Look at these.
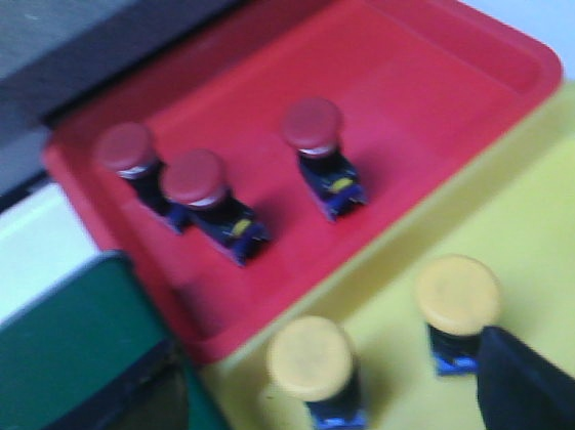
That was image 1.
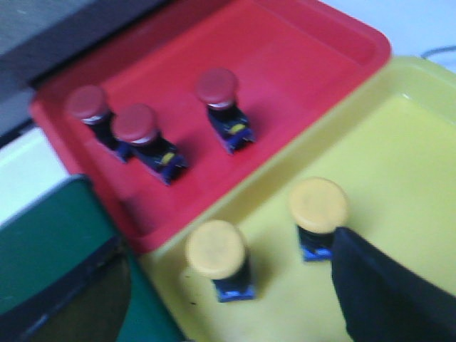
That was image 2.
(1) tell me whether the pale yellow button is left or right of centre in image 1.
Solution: right
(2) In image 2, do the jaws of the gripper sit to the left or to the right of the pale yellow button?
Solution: left
